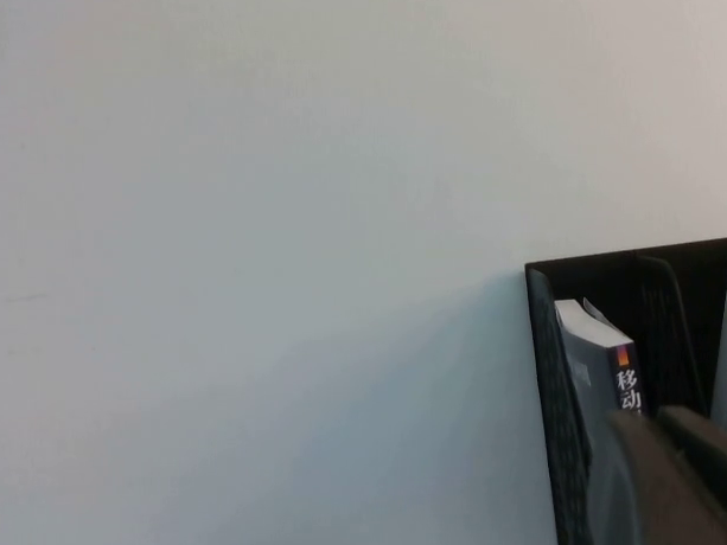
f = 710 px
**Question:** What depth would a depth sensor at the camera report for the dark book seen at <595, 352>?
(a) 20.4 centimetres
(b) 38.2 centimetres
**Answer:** b

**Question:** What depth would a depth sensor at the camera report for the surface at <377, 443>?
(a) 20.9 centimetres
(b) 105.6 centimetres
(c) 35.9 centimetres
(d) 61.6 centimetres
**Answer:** d

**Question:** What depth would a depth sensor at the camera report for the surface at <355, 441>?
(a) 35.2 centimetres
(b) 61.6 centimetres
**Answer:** b

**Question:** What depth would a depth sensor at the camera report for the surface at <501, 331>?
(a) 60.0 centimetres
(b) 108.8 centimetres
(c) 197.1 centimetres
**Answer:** a

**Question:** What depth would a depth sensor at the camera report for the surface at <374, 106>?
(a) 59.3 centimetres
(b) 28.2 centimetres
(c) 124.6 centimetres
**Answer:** a

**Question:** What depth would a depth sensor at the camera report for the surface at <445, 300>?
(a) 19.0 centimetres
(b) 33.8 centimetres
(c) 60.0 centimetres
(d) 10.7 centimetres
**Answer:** c

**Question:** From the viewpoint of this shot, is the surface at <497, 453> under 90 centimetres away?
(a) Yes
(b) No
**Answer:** a

